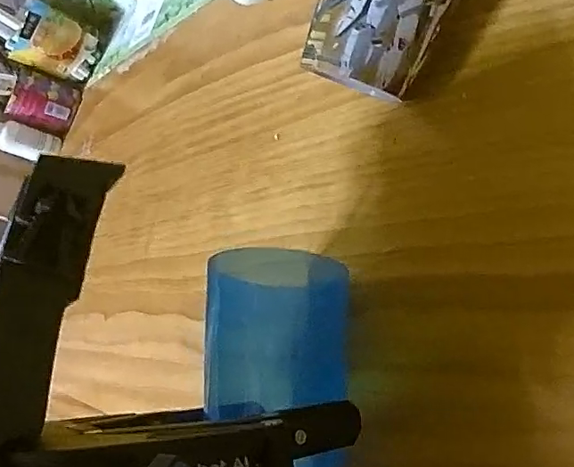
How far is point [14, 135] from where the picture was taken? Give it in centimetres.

Roughly 69.6 centimetres.

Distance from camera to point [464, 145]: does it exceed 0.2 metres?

Yes.

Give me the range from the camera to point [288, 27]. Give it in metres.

It's roughly 0.381 metres from the lens.

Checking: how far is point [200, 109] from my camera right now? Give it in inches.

17.2 inches.

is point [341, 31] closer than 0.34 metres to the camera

Yes.

